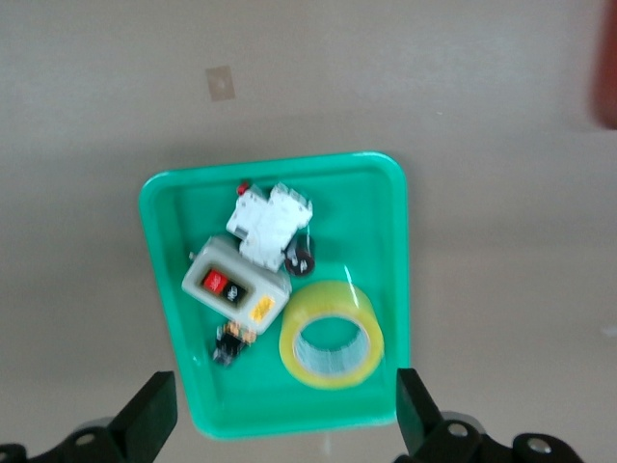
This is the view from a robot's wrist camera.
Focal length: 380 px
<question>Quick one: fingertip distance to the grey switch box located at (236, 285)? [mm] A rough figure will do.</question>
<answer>211 mm.</answer>
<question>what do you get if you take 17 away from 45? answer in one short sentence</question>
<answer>45 minus 17 is 28.</answer>
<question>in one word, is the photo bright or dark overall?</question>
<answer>bright</answer>
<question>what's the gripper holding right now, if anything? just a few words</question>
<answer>nothing between the fingers</answer>
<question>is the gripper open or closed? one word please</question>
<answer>open</answer>
